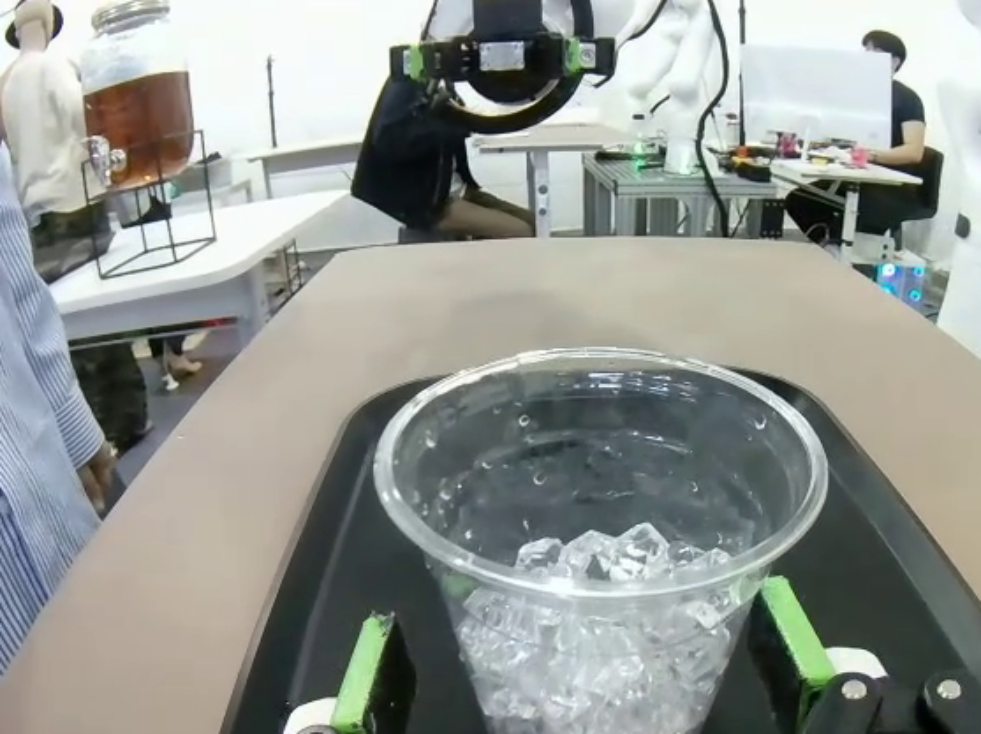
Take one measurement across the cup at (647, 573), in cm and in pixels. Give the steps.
Physical size ≈ 10.1 cm
Edges: (545, 352), (710, 708)
Apparent size = √((710 − 545)² + (708 − 352)²) = 392 px
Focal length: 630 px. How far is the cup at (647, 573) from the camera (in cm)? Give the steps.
Distance from the camera = focal length × physical size ÷ apparent size = 630 × 10.1 ÷ 392 = 16.2 cm
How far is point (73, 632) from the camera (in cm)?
20.2
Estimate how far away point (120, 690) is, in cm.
18.4
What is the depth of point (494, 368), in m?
0.15
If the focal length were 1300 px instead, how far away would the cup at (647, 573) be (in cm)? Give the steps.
Distance from the camera = focal length × physical size ÷ apparent size = 1300 × 10.1 ÷ 392 = 33.5 cm
